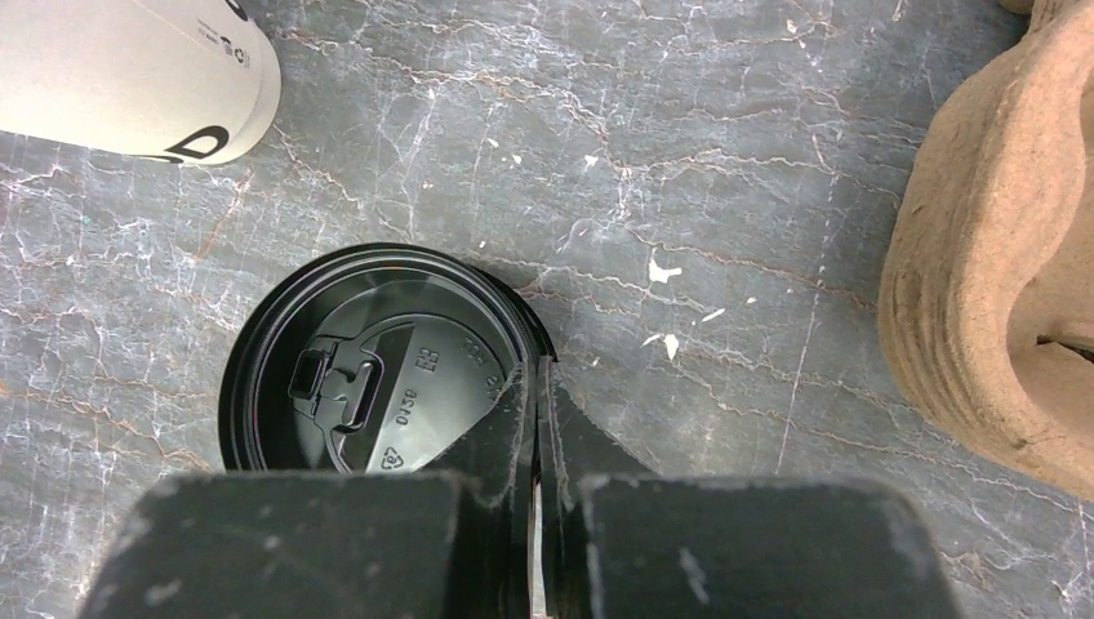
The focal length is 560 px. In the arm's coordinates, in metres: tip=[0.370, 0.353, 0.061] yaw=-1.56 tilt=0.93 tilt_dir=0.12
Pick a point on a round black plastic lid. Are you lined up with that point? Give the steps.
Round black plastic lid: at (385, 342)
Going straight down, the gripper lands at: (559, 363)
Error right in the image ≈ -0.050 m
Error up in the image ≈ 0.009 m
Image right, in the arm's axes = (cos(yaw), sin(yaw)) = (cos(-1.56), sin(-1.56)) = (0.011, -1.000)
Image up, in the arm's axes = (-sin(yaw), cos(yaw)) = (1.000, 0.011)
Move = error right × image right + error up × image up = -0.050 × (0.011, -1.000) + 0.009 × (1.000, 0.011) = (0.008, 0.050) m
Target = tip + move = (0.370, 0.353) + (0.008, 0.050) = (0.378, 0.403) m
Distance to move = √(0.008² + 0.050²) = 0.051 m
Lined up (within 0.02 m)? 0.051 ≥ 0.02, so no
